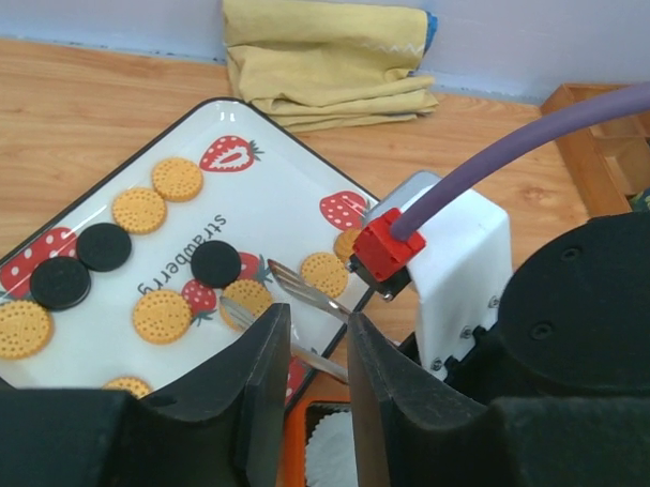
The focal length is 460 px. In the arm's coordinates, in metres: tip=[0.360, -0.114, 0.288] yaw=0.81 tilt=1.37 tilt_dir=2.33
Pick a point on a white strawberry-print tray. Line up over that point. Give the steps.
White strawberry-print tray: pixel (277, 202)
Where the gripper would land: (244, 433)
Error right in the image ≈ 0.012 m
Error up in the image ≈ 0.225 m
Image right, in the arm's axes = (cos(yaw), sin(yaw)) = (cos(0.81), sin(0.81)) = (0.689, 0.724)
Image up, in the arm's axes = (-sin(yaw), cos(yaw)) = (-0.724, 0.689)
Move = error right · image right + error up · image up = 0.012 · (0.689, 0.724) + 0.225 · (-0.724, 0.689) = (-0.155, 0.164) m
Goal = tip + move = (0.360, -0.114) + (-0.155, 0.164) = (0.205, 0.050) m
Length of the move = √((-0.155)² + 0.164²) = 0.226 m
Lined up before moving (within 0.02 m)? 0.226 ≥ 0.02, so no
